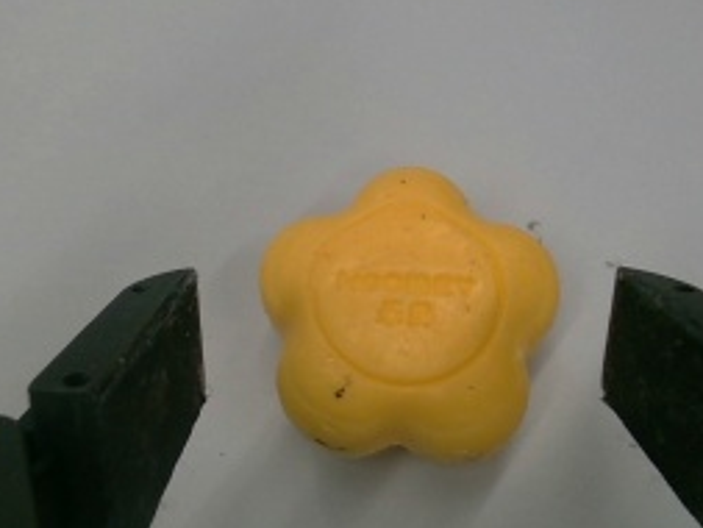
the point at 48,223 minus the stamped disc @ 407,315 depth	53mm
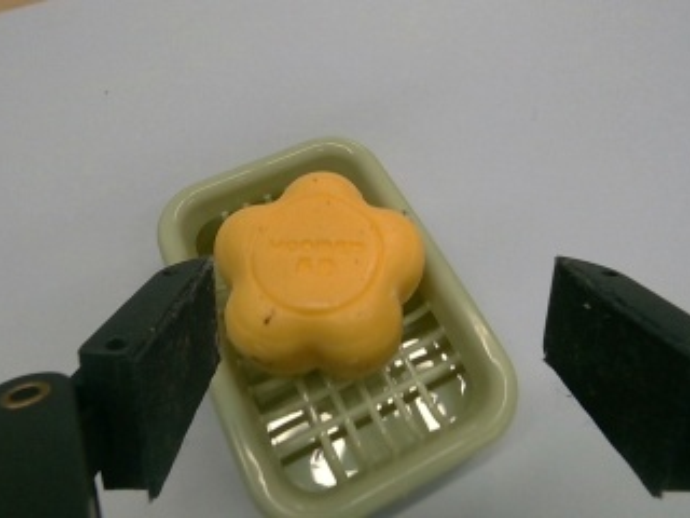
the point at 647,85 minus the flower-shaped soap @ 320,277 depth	106mm
